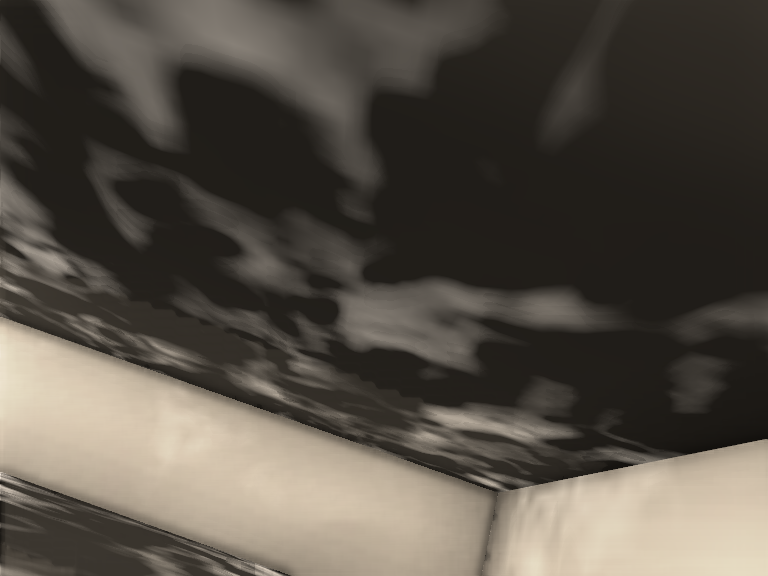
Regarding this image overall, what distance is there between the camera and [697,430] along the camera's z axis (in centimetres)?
14.6

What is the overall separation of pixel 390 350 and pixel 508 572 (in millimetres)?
175

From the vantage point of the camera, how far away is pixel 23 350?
324mm

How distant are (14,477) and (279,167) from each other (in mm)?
295

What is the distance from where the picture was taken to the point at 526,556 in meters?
0.255

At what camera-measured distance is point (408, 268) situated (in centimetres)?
11.7

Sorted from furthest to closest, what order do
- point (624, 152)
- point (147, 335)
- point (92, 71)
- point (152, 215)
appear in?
point (147, 335), point (152, 215), point (92, 71), point (624, 152)

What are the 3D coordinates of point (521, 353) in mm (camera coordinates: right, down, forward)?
(36, 17, 138)

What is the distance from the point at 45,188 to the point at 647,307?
0.150 m

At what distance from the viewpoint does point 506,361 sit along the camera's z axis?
0.146 metres

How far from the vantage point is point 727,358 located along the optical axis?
109 millimetres

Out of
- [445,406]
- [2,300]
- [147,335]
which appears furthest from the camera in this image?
[2,300]

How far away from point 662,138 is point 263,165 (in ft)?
0.221

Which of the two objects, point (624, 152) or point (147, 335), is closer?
point (624, 152)

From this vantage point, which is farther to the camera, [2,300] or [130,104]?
[2,300]

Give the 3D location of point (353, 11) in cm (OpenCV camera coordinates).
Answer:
(-0.4, -3.5, 6.6)

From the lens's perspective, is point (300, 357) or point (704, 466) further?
point (300, 357)

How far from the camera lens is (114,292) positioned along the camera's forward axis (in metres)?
0.206

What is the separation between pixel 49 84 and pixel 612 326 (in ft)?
0.400

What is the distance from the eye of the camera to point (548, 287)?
4.19 inches

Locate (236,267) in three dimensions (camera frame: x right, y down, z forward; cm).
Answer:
(-4.1, -0.6, 14.7)

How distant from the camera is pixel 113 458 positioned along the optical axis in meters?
0.306

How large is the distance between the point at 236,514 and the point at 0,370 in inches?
6.63
